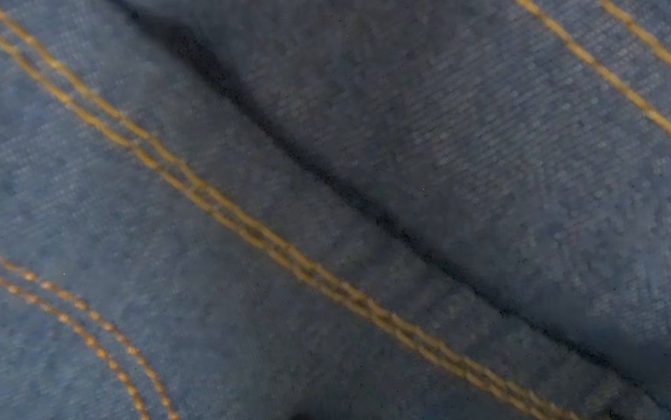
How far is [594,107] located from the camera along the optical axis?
0.07 m

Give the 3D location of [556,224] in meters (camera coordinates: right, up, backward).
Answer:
(0.036, -0.002, -0.081)

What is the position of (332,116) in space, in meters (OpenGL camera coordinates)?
(0.000, 0.015, -0.088)

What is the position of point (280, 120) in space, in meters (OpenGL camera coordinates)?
(-0.008, 0.014, -0.091)

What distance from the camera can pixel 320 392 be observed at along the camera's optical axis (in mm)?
100

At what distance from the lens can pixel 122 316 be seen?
10.6 centimetres

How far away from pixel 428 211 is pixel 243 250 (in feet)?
0.11

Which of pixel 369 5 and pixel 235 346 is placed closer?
pixel 369 5

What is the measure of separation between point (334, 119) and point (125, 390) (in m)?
0.06

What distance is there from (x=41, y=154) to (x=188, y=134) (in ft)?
0.08

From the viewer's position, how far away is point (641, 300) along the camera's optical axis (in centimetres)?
8.0

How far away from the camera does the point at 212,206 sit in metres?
0.10

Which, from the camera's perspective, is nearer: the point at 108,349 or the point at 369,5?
the point at 369,5

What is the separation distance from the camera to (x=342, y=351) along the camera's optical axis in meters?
0.10

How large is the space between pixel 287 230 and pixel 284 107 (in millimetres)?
20

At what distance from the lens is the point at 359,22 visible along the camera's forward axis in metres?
0.08

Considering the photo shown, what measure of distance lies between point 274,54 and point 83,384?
0.220 ft

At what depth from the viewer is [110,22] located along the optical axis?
90 millimetres

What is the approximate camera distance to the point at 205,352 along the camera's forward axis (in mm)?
104

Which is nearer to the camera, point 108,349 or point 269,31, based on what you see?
point 269,31

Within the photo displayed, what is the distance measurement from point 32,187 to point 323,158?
50 millimetres
